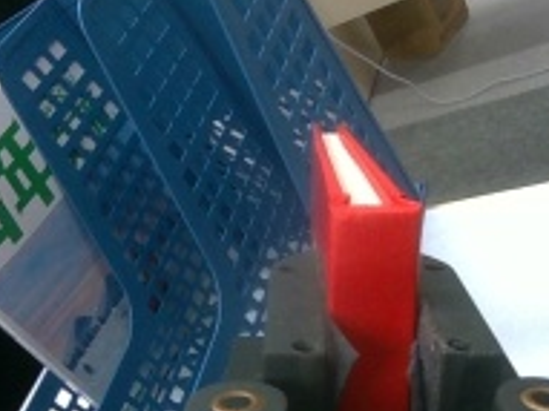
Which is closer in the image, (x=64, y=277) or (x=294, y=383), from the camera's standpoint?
(x=294, y=383)

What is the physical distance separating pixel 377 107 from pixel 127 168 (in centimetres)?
157.7

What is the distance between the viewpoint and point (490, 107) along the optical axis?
5.450ft

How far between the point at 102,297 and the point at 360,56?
167.9 centimetres

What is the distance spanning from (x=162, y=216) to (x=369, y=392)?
42.2 centimetres

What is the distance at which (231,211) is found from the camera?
43.2cm

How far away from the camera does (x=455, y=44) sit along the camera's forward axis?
1.979 meters

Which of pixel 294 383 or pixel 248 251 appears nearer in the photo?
pixel 294 383

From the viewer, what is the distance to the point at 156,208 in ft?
1.614

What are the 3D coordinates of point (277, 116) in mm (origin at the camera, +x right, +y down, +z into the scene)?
(2, -48, 348)

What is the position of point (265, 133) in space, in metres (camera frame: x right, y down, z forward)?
(-0.006, -0.054, 0.483)

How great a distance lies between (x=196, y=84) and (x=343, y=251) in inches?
14.25

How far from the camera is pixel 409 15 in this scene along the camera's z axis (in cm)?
194.5

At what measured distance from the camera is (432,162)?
1630 mm

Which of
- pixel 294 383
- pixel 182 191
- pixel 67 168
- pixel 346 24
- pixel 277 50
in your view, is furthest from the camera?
pixel 346 24

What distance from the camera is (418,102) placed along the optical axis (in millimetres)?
1860

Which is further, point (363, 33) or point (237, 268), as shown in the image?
point (363, 33)

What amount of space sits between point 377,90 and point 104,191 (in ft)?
5.564

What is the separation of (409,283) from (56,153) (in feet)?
1.246

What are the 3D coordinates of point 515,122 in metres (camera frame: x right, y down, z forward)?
(0.605, -0.206, 1.559)

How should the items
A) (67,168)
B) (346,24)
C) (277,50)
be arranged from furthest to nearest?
(346,24)
(67,168)
(277,50)

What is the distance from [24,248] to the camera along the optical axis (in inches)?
15.97

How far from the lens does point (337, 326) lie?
86 mm
